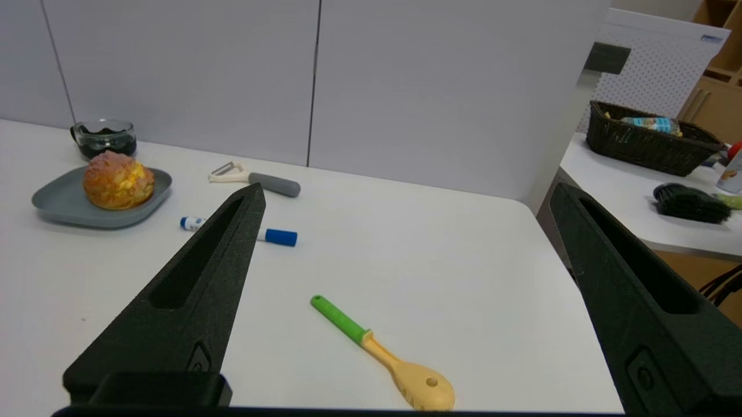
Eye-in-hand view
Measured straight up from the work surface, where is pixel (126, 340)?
about 246 millimetres
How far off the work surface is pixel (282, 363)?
about 0 millimetres
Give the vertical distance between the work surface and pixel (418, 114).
about 127 millimetres
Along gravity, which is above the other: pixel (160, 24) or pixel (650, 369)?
pixel (650, 369)
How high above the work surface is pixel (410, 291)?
about 0 millimetres
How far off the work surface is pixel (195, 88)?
about 108 millimetres
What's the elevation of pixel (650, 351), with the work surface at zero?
about 254 millimetres
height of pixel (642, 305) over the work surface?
about 259 millimetres
